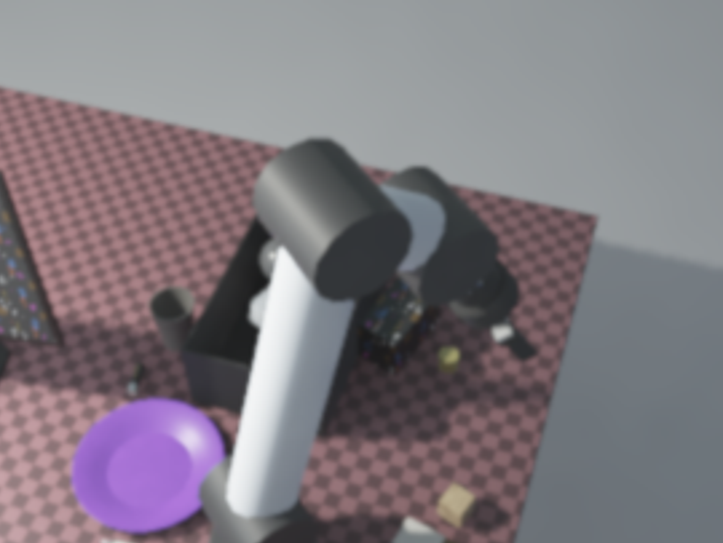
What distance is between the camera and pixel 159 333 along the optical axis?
153.7 centimetres

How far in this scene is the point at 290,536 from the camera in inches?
47.94

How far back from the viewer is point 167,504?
54.57 inches

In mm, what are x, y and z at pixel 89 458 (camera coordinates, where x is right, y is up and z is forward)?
(-369, -254, 1423)

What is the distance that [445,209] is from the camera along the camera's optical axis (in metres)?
1.101

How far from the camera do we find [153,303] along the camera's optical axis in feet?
5.001

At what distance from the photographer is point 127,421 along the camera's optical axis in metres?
1.463

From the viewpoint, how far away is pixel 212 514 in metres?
1.240

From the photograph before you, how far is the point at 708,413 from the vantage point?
240.4 centimetres

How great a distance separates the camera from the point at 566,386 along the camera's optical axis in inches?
96.67
